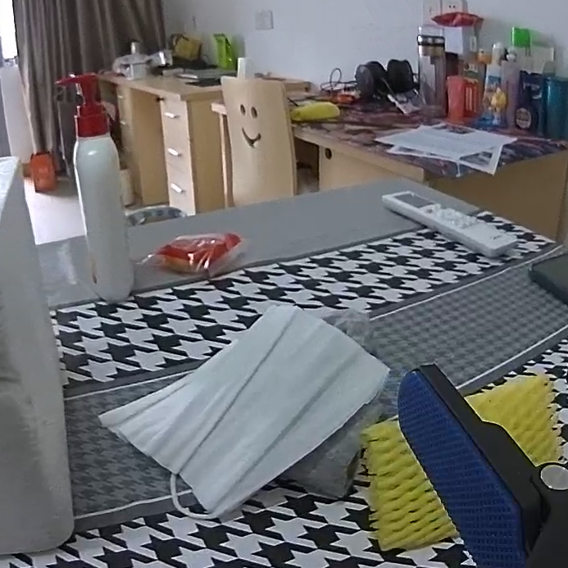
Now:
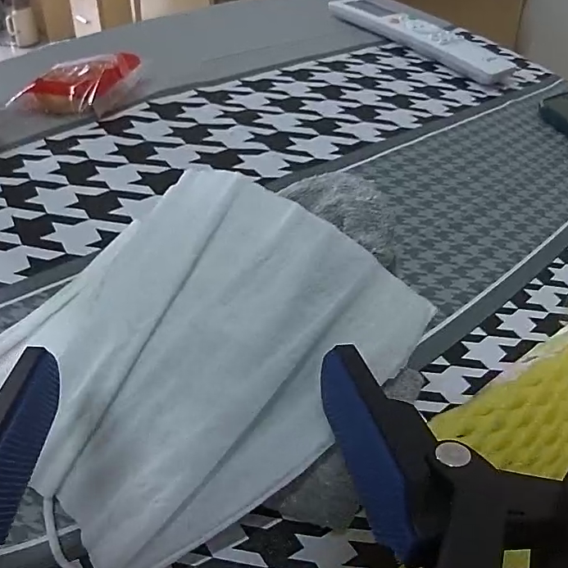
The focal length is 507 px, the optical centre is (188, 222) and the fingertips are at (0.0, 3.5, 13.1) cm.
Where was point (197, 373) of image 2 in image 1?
[269, 398]
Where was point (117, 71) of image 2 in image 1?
[224, 246]
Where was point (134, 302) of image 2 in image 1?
[240, 369]
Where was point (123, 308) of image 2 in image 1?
[233, 372]
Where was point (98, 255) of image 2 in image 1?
[210, 358]
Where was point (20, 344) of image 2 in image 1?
[161, 400]
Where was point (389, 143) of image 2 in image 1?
[407, 302]
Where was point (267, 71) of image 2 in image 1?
[330, 252]
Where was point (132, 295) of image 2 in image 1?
[239, 366]
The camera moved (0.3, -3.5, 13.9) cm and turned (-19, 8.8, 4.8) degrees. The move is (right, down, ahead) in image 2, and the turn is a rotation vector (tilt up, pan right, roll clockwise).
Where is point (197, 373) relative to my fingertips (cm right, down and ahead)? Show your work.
Same point in image 1: (269, 398)
Lens distortion: too large to triangulate
Depth by eye ~ 12.4 cm
Right of the camera = (x - centre x) * depth / focal length = (197 - 188) * 12.4 / 507 = 0.2 cm
Down from the camera = (y - centre y) * depth / focal length = (373 - 222) * 12.4 / 507 = 3.7 cm
Offset = (right, down, depth) - fingertips = (0.2, 3.7, 12.4) - (0.0, 3.5, 13.1) = (0.2, 0.2, -0.7) cm
If I closed now, would that point be between the fingertips? yes
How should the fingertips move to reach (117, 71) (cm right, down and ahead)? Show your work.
Same point in image 1: (224, 246)
Lens distortion: too large to triangulate
Depth by eye ~ 31.5 cm
Right of the camera ~ -4.6 cm
Down from the camera ~ -9.7 cm
Offset = (right, down, depth) - fingertips = (-4.6, -9.7, 31.5) - (0.0, 3.5, 13.1) = (-4.6, -13.2, 18.4) cm
If I closed now, would that point be between the fingertips? no
